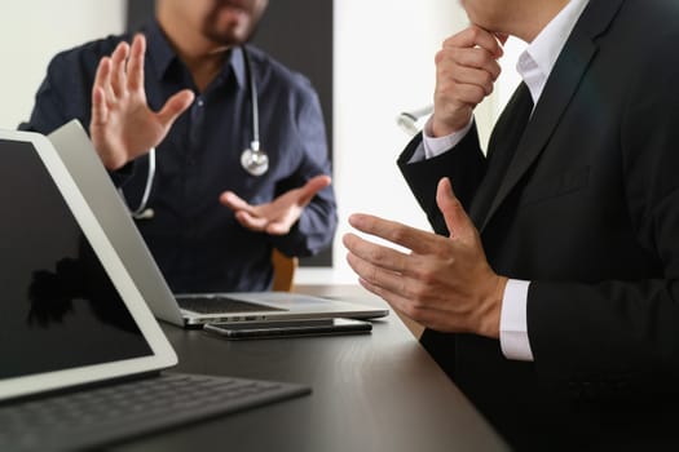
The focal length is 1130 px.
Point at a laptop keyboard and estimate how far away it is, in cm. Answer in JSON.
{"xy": [220, 305], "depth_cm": 117.8}
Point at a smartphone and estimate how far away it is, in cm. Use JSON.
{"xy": [287, 328], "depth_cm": 100.8}
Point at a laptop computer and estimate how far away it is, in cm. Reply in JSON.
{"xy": [153, 275], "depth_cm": 104.4}
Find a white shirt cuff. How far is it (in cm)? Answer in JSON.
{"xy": [515, 322], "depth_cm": 95.8}
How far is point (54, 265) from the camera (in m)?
0.794
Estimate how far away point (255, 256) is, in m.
1.815
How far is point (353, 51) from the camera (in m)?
2.405
